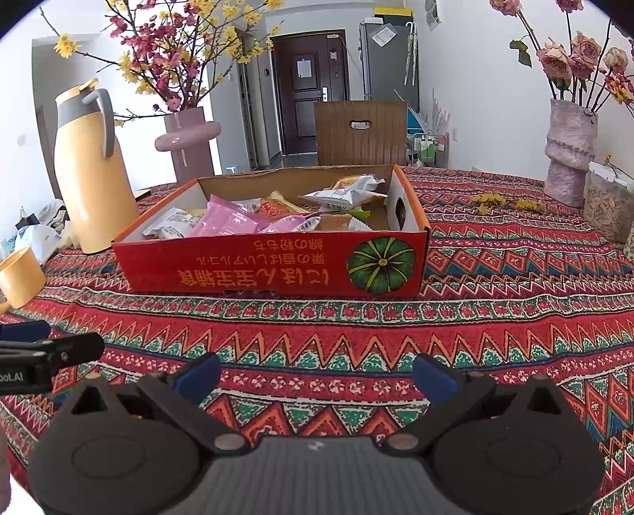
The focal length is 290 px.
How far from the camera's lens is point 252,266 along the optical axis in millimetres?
258

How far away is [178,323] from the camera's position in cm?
25.8

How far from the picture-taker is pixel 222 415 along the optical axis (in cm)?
17.9

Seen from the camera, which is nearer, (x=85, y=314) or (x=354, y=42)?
(x=85, y=314)

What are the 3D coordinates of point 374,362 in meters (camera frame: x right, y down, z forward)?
(0.042, 0.056, 0.207)

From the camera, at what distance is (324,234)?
23.0 centimetres

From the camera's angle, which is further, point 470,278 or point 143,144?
point 143,144

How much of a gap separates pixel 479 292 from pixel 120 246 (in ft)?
1.228

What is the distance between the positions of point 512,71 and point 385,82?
2.034 m

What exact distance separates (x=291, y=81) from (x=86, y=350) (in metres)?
4.915

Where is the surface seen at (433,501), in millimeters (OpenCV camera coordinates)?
(20, 37, 37)

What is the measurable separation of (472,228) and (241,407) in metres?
0.367

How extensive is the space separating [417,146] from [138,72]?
1.785m

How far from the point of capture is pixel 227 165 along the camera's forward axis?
2.800 m

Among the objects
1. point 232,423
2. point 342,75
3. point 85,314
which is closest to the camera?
point 232,423

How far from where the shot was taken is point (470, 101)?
1.241 metres

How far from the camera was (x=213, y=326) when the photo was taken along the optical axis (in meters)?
0.253

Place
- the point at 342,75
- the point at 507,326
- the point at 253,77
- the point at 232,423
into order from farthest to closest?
the point at 342,75, the point at 253,77, the point at 507,326, the point at 232,423

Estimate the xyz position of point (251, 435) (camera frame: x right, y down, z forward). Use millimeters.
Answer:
(-42, 94, 166)

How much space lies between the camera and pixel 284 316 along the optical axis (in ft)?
0.843

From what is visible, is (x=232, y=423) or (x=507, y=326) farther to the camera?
(x=507, y=326)

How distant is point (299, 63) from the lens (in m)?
3.618

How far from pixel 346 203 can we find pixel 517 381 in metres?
0.224
